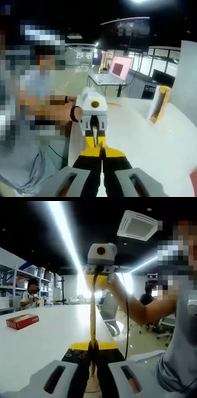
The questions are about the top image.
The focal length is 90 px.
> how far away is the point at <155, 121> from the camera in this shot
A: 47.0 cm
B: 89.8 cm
A
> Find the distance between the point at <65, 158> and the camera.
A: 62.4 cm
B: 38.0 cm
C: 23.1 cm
B
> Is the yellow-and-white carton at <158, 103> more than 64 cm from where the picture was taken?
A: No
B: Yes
A
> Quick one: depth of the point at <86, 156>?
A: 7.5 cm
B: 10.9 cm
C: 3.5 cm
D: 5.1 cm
A
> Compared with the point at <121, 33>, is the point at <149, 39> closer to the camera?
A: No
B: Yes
B
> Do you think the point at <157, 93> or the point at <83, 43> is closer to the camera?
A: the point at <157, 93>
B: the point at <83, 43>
A
